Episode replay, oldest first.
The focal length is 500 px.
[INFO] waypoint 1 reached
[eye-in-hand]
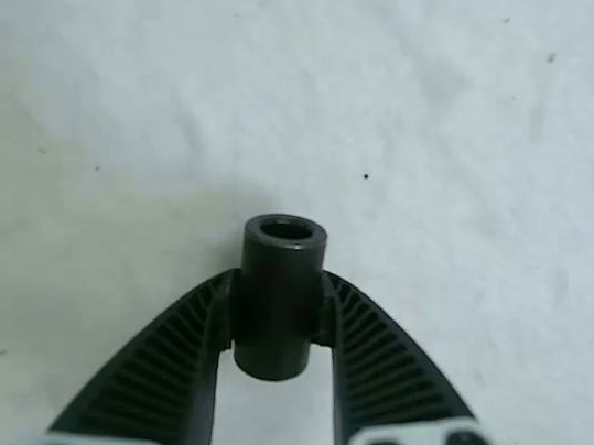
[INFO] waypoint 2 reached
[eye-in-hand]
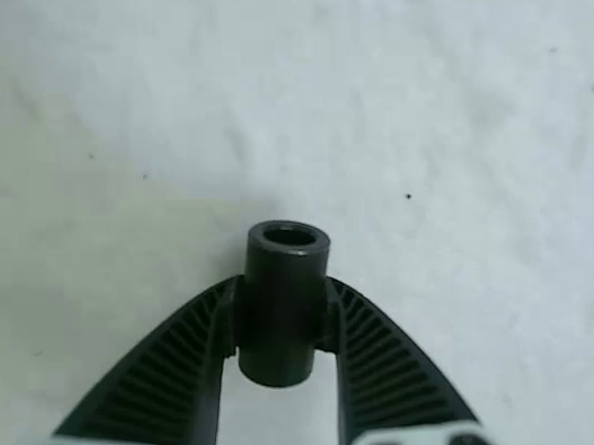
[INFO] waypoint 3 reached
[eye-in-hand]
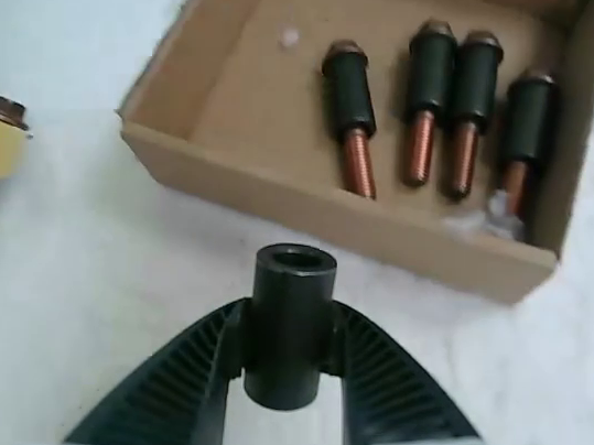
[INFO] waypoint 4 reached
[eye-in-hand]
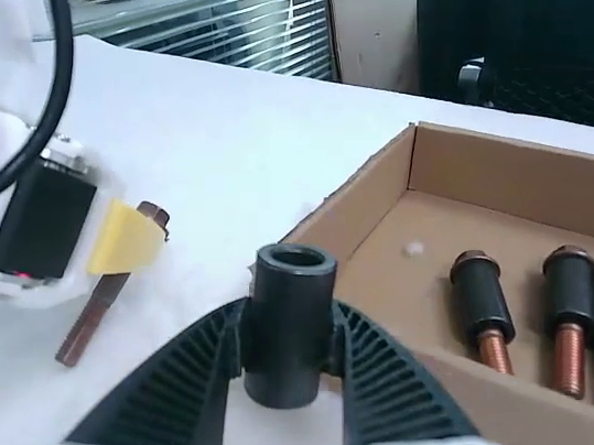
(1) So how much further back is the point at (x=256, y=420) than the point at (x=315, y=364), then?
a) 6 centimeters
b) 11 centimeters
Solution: a
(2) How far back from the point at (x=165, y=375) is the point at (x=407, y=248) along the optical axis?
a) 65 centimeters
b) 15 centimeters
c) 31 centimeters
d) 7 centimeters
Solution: b
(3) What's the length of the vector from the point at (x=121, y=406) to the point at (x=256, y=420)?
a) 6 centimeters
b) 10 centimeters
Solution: b
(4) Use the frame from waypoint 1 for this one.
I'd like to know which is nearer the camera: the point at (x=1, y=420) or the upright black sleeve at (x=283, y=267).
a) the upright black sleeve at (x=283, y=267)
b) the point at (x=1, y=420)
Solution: a
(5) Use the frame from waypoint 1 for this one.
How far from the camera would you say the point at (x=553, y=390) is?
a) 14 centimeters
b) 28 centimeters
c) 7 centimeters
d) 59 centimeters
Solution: a
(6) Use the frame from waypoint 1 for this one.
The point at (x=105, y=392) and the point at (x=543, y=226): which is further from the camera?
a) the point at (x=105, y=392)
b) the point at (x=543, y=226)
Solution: b
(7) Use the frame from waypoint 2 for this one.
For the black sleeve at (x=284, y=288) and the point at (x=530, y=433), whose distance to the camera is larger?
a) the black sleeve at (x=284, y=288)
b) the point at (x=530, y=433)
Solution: b
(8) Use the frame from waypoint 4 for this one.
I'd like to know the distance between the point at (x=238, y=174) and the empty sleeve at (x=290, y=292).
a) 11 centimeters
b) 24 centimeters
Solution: b
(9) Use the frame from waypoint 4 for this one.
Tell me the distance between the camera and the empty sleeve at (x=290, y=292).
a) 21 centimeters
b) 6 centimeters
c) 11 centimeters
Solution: c
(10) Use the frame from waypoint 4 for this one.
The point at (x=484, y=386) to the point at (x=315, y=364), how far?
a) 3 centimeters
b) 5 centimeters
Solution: b
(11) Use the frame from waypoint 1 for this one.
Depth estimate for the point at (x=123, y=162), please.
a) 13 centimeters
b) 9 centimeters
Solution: a
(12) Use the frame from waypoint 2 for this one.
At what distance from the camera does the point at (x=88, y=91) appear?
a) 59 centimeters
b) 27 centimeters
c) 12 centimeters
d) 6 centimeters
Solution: c
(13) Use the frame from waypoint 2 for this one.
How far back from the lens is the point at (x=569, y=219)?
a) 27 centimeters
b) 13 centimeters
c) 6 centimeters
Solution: b
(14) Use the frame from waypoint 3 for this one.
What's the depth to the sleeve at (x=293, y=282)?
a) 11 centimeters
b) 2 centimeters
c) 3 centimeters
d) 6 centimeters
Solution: a
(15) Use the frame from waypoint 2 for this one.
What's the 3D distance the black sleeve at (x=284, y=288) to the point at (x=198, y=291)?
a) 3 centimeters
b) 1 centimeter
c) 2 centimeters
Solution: a
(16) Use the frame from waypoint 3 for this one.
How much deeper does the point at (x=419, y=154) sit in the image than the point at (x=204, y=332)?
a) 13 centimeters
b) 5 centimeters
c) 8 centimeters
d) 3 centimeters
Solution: c
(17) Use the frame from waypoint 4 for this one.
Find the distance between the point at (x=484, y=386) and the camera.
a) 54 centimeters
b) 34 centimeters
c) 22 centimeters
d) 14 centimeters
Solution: d
